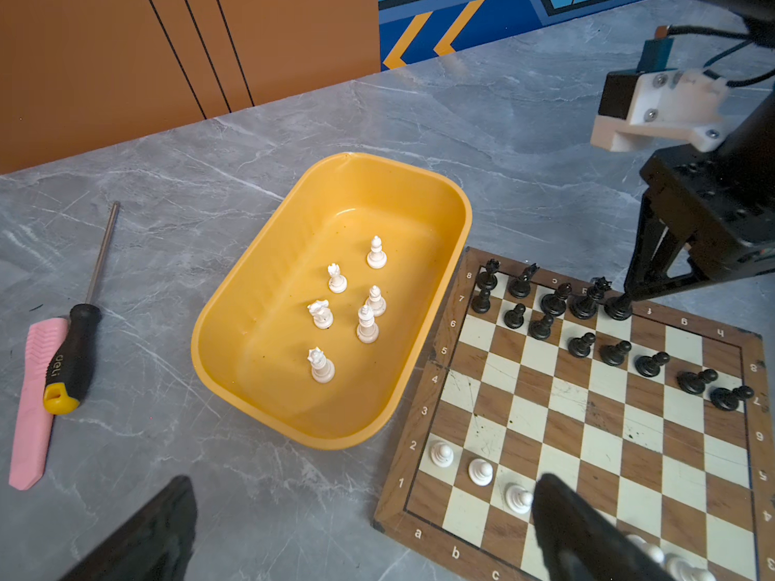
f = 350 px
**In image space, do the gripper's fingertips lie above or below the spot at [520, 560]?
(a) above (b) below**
a

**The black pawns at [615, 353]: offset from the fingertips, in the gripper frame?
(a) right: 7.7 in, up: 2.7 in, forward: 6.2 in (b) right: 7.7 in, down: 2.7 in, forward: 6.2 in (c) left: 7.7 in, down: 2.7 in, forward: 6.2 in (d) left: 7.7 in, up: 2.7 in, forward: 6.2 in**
b

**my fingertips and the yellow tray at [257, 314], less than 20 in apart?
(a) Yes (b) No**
a

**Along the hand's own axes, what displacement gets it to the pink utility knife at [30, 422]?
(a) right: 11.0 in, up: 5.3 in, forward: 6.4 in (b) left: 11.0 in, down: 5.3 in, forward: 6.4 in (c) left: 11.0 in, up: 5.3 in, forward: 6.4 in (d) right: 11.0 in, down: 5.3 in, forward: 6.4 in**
b

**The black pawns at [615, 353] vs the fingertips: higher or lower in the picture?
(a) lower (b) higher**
b

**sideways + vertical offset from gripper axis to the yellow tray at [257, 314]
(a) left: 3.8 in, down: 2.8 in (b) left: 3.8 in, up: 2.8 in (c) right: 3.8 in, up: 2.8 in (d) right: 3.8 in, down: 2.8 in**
a

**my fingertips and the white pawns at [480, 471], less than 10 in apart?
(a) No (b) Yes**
b

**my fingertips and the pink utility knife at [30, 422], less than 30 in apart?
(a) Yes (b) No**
a

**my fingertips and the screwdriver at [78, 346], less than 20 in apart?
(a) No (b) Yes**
b

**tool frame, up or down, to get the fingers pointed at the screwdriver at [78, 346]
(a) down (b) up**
a

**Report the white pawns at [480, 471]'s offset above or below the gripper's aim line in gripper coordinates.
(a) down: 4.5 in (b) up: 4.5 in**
a

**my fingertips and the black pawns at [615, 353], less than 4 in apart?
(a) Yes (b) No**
b

